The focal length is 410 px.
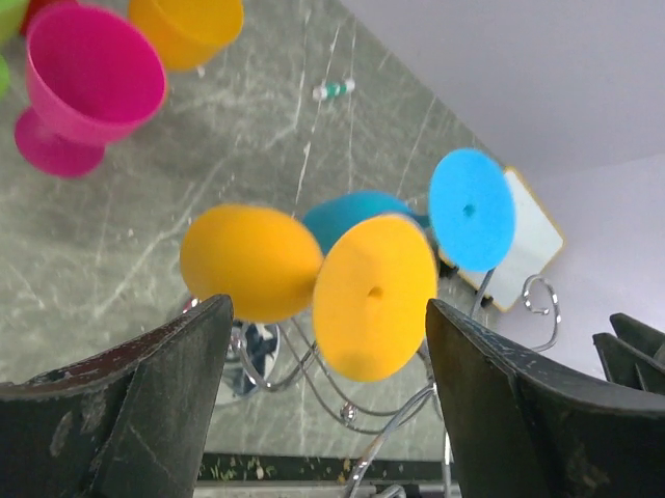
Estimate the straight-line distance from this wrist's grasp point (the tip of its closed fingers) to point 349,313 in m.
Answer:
0.03

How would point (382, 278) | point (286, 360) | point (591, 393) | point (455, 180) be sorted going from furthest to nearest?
point (286, 360) > point (455, 180) > point (382, 278) > point (591, 393)

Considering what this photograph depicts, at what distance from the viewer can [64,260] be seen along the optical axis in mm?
386

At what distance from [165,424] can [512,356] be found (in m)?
0.08

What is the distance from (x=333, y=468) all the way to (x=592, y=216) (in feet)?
2.51

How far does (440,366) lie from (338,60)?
641mm

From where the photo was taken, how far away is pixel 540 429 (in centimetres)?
6.4

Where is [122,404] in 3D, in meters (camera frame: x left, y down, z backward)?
(0.038, 0.028, -0.074)

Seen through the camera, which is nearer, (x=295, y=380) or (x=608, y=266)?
(x=295, y=380)

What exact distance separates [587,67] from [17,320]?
883 millimetres

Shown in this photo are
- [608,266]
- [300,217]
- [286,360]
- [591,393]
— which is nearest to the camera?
[591,393]

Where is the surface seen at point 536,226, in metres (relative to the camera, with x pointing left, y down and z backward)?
(-0.421, -0.051, -0.830)

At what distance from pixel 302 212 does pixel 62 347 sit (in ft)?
1.08

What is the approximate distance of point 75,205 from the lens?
1.301 feet

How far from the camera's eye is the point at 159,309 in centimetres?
44.1

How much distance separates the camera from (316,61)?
2.067ft

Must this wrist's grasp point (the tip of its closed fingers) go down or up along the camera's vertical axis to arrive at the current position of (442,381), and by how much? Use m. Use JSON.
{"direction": "down", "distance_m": 0.020}

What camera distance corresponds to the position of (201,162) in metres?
0.49

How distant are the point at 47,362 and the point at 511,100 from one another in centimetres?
86.1

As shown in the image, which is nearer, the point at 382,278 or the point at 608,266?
the point at 382,278

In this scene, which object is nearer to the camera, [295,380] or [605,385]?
[605,385]

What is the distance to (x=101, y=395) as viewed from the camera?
0.07 meters

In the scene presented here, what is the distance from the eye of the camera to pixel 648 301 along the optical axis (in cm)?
76.8

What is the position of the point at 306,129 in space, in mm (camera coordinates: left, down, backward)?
(38, -182, -603)

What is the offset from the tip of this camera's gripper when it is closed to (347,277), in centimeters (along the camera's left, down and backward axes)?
(-0.6, -0.8, -2.4)

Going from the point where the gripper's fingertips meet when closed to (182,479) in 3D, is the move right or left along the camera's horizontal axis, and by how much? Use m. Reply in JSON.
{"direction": "left", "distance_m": 0.039}

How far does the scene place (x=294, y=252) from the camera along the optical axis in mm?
244
